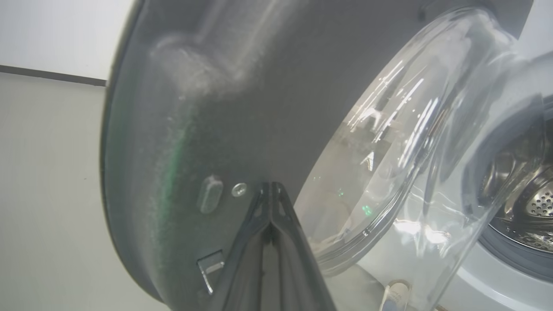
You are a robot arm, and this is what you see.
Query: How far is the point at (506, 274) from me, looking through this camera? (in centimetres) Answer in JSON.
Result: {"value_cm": 39.2}
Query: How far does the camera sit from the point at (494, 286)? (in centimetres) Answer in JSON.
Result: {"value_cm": 40.0}
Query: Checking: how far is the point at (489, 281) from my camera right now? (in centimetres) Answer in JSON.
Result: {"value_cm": 40.8}
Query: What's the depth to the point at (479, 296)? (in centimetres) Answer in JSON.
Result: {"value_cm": 40.6}
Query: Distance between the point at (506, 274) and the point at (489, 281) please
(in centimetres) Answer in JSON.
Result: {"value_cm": 3.6}
